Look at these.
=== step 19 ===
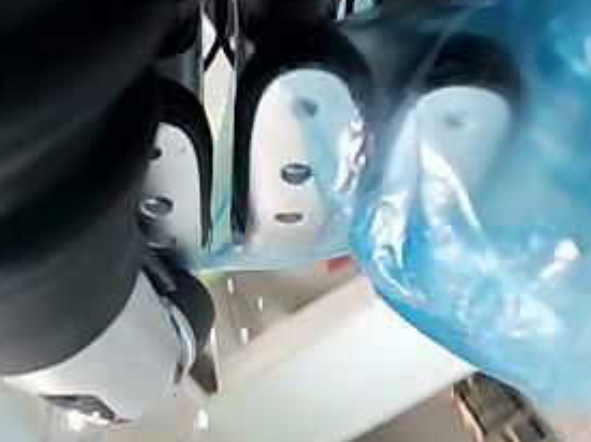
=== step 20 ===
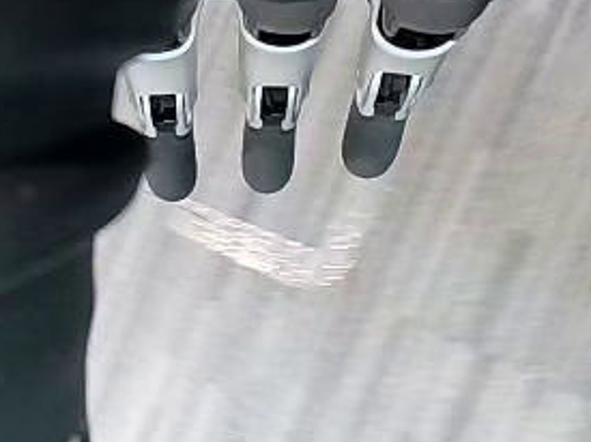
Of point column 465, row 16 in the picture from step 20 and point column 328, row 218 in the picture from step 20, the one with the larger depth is point column 328, row 218 in the picture from step 20.
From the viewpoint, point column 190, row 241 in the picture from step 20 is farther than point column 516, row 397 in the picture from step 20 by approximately 0.280 metres.
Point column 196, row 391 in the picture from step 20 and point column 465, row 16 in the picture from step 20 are 0.754 metres apart.
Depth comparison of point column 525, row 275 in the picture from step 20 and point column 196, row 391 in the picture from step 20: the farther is point column 196, row 391 in the picture from step 20.
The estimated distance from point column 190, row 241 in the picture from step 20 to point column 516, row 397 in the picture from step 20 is 0.454 metres.
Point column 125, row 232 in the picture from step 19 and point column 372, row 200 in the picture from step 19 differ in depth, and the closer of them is point column 125, row 232 in the picture from step 19.
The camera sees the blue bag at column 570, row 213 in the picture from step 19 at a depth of 0.076 metres.
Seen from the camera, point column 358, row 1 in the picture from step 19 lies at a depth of 0.072 metres.
